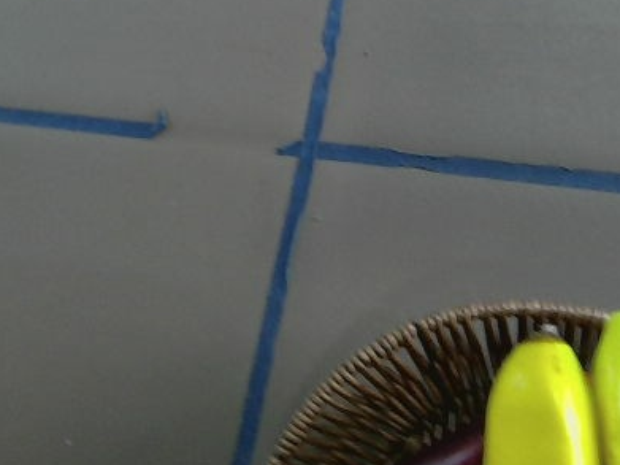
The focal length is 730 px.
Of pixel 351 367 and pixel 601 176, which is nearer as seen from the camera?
pixel 351 367

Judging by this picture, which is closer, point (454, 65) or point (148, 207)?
point (454, 65)

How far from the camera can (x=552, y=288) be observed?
13.77 inches

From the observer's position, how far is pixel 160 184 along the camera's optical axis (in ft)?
1.342

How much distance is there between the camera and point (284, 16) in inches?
16.24

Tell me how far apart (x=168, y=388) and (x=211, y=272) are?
2.49 inches

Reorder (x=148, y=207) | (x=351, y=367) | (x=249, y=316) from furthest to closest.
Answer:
(x=148, y=207) > (x=249, y=316) > (x=351, y=367)

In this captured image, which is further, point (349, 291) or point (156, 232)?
point (156, 232)

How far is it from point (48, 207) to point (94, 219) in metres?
0.031

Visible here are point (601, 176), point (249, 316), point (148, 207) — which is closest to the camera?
point (601, 176)

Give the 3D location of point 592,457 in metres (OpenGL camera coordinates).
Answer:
(0.091, -0.073, -0.238)

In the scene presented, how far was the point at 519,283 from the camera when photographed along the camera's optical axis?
0.354m

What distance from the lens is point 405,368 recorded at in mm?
325

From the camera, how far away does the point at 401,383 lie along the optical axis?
0.330 metres

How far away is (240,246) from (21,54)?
190 mm

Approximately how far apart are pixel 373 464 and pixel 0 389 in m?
0.210

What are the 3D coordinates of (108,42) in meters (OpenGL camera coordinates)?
(-0.120, 0.114, -0.436)

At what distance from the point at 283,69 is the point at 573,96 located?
6.11 inches

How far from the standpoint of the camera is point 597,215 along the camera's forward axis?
1.154 feet

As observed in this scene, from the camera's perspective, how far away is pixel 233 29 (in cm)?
41.8

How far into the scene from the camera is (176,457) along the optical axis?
1.234 feet

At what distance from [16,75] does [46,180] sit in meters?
0.073

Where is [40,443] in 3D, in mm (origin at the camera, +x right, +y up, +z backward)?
(-142, -111, -395)
